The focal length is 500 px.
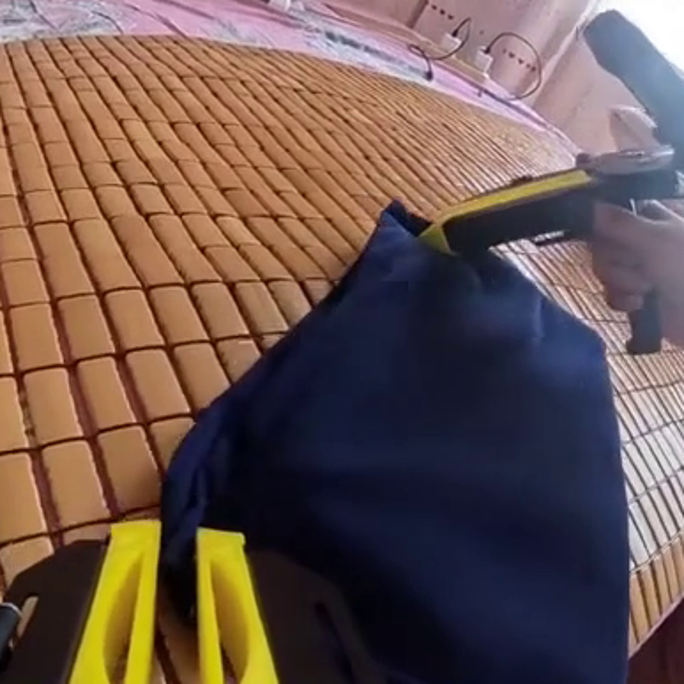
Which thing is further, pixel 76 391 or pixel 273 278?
pixel 273 278

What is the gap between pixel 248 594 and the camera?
3.38 inches

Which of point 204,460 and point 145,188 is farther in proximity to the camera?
point 145,188

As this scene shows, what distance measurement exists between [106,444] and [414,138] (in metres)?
0.544

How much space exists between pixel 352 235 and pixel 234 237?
0.316 feet

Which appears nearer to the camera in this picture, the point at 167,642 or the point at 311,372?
the point at 167,642

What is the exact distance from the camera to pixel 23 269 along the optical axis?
0.218m

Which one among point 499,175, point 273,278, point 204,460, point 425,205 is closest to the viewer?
point 204,460

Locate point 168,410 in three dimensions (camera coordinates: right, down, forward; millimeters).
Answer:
(-70, 26, 196)

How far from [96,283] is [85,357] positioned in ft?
0.168

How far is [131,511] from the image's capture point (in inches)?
6.27

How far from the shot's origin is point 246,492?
0.182 meters

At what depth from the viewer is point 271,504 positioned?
181 millimetres

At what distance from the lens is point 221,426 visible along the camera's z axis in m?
0.192

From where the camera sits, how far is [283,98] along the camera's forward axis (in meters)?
0.540

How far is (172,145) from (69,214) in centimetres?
13.5

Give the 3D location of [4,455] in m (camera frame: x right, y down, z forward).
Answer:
(-0.123, 0.035, 0.152)

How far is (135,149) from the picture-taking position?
35.5 cm

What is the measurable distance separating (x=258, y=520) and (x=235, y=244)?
0.592ft

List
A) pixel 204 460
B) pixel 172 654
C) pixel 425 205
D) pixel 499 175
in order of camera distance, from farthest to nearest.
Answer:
pixel 499 175 → pixel 425 205 → pixel 204 460 → pixel 172 654

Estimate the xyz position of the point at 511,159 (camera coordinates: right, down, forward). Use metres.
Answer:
(0.262, -0.283, 0.760)

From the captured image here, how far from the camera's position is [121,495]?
0.161 metres
